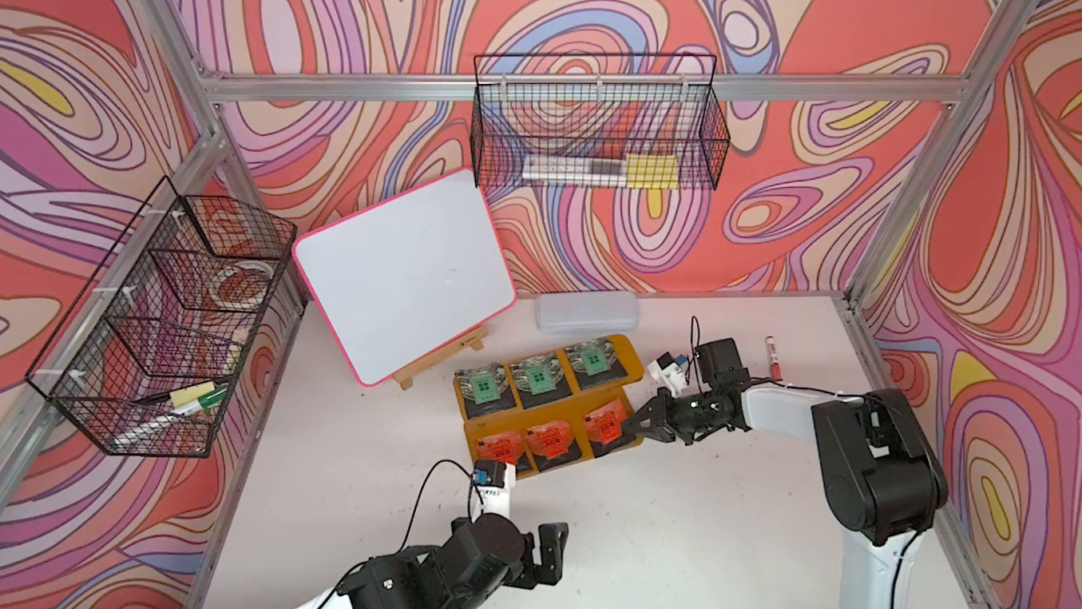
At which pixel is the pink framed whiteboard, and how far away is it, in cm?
(378, 273), 91.4 cm
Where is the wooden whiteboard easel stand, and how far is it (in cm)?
(405, 379), 104.2 cm
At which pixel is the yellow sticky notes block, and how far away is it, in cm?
(640, 168), 93.0 cm
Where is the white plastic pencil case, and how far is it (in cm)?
(568, 312), 120.7 cm
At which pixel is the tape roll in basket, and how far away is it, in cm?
(247, 284), 88.6 cm
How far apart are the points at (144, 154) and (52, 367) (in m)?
0.333
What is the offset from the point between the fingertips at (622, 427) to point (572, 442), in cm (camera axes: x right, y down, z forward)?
-8.2, 2.6, 1.6
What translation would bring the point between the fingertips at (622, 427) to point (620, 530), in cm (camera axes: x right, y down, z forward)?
-1.1, 15.0, -6.8
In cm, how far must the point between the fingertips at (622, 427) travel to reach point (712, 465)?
16.6
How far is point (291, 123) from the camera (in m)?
0.968
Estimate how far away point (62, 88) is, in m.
0.671
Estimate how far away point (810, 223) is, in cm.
114.1
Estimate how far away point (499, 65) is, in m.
0.915
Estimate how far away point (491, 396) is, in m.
0.887
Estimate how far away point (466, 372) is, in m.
0.908
